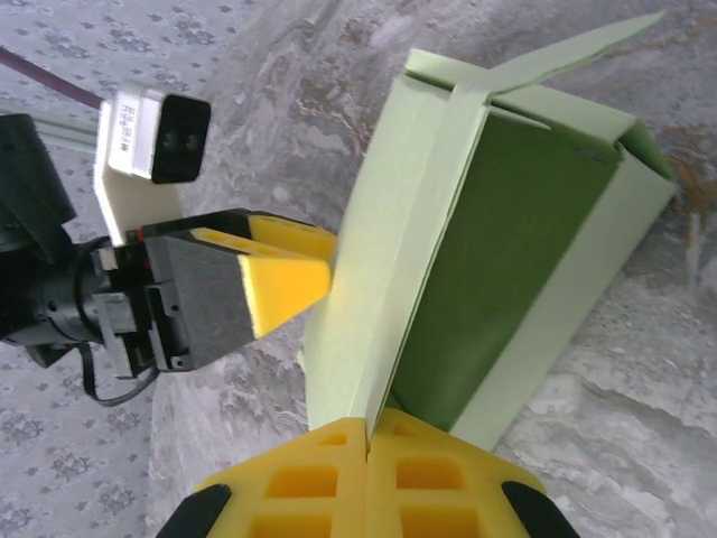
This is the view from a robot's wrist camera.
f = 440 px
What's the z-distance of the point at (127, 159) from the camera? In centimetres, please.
19.8 cm
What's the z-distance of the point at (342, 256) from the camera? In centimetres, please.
19.0 cm
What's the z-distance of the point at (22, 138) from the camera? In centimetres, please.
21.3 cm
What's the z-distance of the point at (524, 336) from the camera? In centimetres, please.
15.8 cm
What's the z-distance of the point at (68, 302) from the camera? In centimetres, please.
21.9 cm
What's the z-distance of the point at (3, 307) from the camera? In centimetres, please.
22.9 cm
